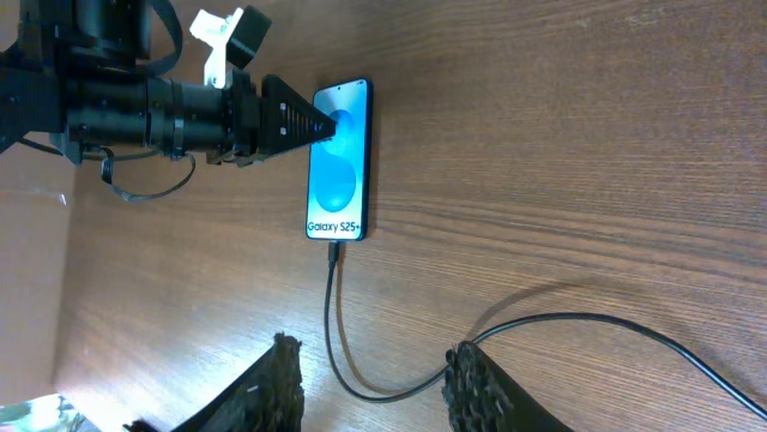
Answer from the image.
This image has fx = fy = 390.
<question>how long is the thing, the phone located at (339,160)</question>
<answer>About 6.2 inches.</answer>
